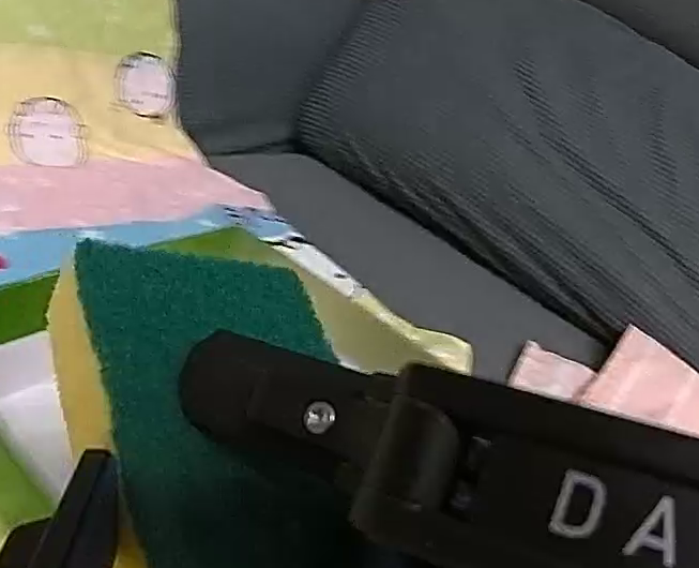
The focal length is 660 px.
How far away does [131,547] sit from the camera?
9.7cm

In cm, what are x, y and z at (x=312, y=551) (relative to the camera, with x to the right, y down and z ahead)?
(-0.6, 4.8, 11.2)

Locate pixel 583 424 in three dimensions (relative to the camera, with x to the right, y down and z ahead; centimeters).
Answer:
(1.9, 1.1, 4.9)

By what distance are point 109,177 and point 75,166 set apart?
0.036m

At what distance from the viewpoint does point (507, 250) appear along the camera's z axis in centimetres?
70.0

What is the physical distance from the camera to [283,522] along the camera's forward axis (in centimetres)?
11.2

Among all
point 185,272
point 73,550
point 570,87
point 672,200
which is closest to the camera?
point 73,550

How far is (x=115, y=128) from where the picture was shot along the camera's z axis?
2.026 ft

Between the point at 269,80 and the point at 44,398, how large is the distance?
601 mm

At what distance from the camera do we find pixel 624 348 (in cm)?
58.6

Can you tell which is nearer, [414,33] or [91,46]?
[91,46]

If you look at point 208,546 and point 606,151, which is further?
point 606,151

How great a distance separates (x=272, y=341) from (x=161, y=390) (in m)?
0.031

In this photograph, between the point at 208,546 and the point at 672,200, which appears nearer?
the point at 208,546

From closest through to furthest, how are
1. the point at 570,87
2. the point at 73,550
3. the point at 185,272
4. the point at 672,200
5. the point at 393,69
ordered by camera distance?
the point at 73,550
the point at 185,272
the point at 672,200
the point at 570,87
the point at 393,69

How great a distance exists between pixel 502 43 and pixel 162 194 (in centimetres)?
44.8

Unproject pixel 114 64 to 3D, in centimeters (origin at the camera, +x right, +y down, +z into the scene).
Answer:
(-23.2, -22.5, 60.9)

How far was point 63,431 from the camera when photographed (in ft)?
0.990

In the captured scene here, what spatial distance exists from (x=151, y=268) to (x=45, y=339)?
0.211 meters

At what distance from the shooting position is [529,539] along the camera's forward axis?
48 millimetres

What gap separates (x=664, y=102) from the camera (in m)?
0.681

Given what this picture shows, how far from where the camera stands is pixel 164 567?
0.097 m

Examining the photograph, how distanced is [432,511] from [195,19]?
2.455 ft
